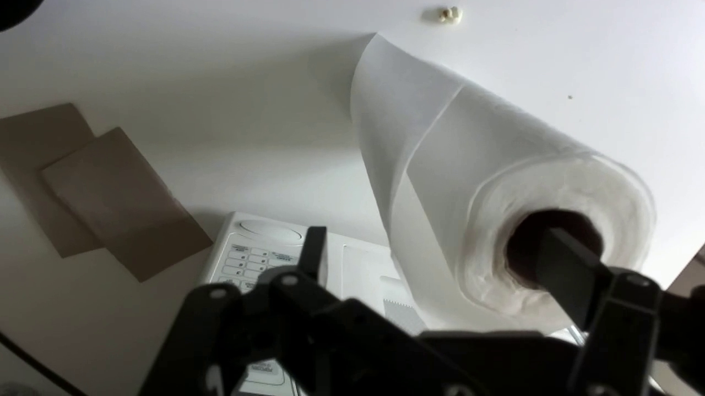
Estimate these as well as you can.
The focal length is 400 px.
camera range to the core at (522, 242) (cm) = 17.3
depth at the spot at pixel (58, 254) (cm) = 46.3
the spot at pixel (535, 274) camera distance (cm) = 17.6
depth at the spot at pixel (58, 181) (cm) = 42.4
the core at (522, 242) → the spot at pixel (380, 22) length (cm) = 28.5
